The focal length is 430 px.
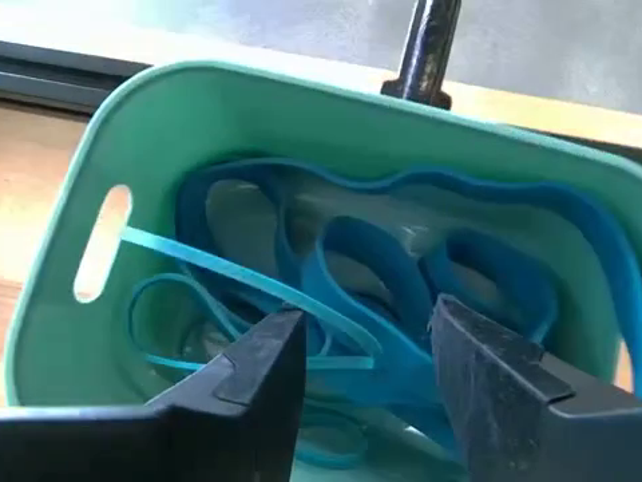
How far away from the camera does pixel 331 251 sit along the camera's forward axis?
0.491 feet

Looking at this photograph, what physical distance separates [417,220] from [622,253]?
0.189 ft

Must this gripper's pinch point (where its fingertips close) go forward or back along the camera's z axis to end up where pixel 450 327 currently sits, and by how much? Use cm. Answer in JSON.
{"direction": "back", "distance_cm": 2.0}

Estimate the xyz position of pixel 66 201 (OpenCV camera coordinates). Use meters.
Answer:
(-0.062, -0.010, 0.108)

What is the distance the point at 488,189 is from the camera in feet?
0.40

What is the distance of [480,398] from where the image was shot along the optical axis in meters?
0.08

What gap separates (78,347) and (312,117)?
0.09 m

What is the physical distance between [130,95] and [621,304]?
138 mm

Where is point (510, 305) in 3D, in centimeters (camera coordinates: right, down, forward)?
(6.1, 2.1, 13.8)

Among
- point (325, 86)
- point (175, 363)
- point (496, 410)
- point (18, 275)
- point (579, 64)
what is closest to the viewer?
point (496, 410)

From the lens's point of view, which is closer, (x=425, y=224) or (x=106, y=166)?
(x=106, y=166)

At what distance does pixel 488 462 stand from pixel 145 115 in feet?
0.37

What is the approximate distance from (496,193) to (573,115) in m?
0.07

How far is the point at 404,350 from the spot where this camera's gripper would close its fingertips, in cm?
2.2

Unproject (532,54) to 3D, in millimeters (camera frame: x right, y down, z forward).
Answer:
(488, -430, 980)

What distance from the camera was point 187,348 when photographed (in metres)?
0.15

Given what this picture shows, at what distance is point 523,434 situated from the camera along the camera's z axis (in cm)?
6.3

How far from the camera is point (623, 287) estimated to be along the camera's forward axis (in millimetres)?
109

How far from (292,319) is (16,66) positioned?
156 mm

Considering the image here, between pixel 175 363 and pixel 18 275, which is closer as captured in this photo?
pixel 175 363

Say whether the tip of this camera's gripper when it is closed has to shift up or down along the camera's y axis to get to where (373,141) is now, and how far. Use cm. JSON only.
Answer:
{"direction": "up", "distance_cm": 4.7}

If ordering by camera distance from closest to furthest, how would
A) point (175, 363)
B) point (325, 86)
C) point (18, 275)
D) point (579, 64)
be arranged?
point (325, 86), point (175, 363), point (18, 275), point (579, 64)

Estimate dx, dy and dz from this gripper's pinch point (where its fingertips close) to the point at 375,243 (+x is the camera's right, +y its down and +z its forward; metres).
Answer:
(0.004, -0.018, 0.035)

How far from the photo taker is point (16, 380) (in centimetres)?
10.1

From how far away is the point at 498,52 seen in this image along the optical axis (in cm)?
98.5

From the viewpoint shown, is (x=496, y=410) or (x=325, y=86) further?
(x=325, y=86)

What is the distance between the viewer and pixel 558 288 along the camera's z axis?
13.1 centimetres
